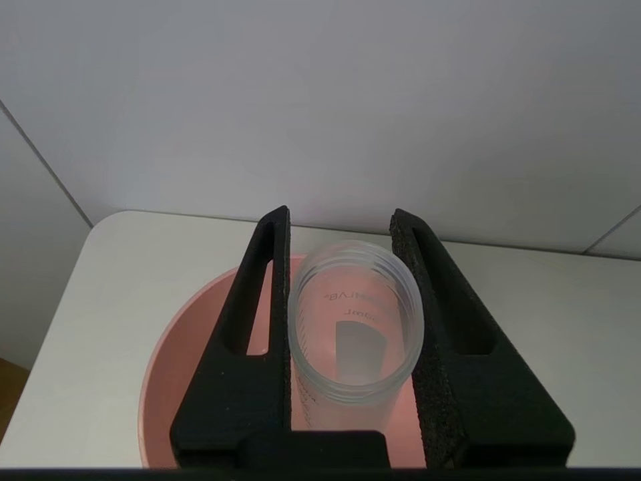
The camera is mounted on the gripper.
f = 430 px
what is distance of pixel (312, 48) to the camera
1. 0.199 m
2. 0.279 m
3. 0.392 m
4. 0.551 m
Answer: 1
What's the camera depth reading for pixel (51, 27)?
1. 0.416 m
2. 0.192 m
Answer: 2
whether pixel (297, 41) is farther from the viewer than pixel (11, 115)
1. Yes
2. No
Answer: 2
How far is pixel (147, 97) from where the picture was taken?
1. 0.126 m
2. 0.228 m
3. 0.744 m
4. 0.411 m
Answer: 2
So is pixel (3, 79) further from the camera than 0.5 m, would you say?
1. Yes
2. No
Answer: 2
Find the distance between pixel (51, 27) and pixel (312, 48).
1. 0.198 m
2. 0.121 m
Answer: 2
